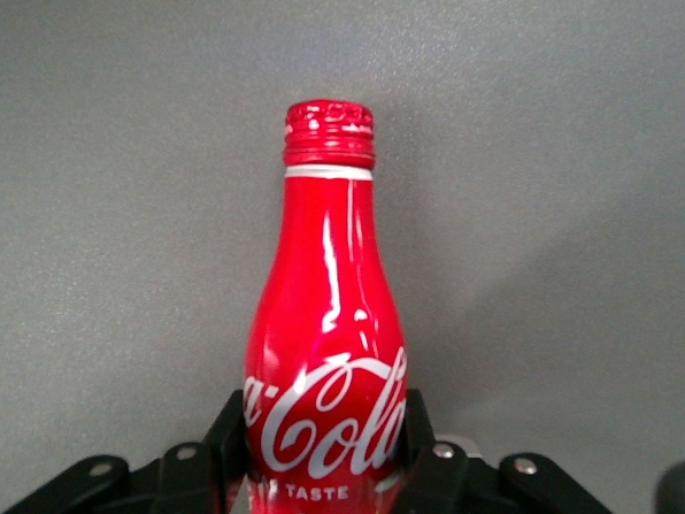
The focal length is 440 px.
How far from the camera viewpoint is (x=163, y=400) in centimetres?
17.0

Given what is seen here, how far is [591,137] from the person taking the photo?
6.38 inches

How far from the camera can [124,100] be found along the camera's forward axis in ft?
0.531

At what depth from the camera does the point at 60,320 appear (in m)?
0.168

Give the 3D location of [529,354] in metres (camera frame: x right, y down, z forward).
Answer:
(0.071, 0.037, 0.168)

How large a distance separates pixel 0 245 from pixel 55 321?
0.035m

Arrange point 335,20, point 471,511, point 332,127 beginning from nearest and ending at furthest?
1. point 471,511
2. point 332,127
3. point 335,20

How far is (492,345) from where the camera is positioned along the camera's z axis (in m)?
0.167

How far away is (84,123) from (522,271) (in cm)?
17.1

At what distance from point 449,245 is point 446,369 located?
47mm

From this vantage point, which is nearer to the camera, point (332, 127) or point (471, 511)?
point (471, 511)

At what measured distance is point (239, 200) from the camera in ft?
0.538

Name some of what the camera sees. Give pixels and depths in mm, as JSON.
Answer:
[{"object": "coke bottle", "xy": [326, 351], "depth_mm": 107}]

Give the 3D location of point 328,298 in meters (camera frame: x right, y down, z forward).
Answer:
(-0.004, 0.010, 0.110)

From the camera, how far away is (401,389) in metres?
0.119

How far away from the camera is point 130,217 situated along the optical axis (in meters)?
0.165

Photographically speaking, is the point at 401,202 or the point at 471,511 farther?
the point at 401,202

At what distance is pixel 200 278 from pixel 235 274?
0.013 m
